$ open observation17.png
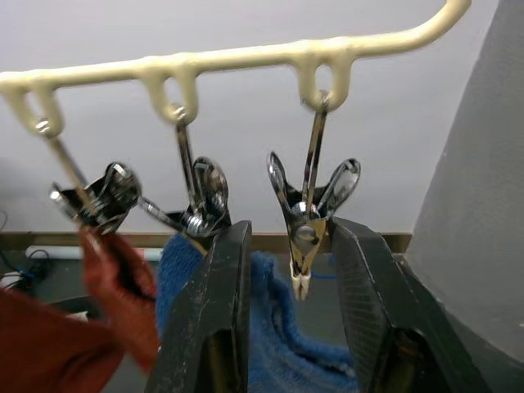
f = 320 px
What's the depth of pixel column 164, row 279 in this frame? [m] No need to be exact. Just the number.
0.11
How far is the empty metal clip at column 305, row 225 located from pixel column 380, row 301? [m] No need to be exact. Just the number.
0.04
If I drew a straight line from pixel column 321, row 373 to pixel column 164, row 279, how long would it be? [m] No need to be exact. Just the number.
0.06
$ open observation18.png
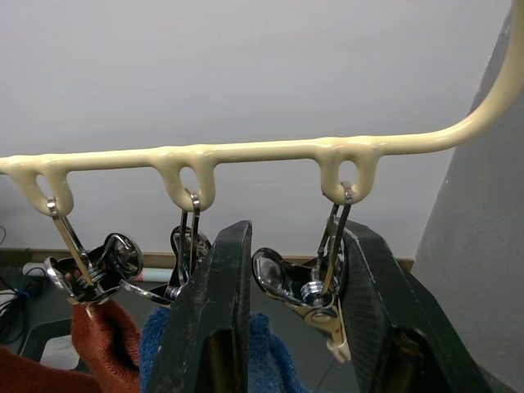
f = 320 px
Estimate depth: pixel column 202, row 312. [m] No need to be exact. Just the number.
0.06
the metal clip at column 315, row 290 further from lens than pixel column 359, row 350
yes
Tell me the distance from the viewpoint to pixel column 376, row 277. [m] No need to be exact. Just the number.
0.07
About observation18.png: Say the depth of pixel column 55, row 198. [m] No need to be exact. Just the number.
0.11
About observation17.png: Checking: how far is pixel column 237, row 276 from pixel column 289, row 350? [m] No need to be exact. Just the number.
0.06
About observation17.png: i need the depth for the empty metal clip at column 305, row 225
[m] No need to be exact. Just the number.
0.10
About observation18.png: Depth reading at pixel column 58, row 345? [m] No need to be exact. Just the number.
0.84
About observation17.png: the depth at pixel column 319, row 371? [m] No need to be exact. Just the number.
0.11
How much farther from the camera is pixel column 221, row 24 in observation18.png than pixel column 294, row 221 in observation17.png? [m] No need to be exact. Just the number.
0.57
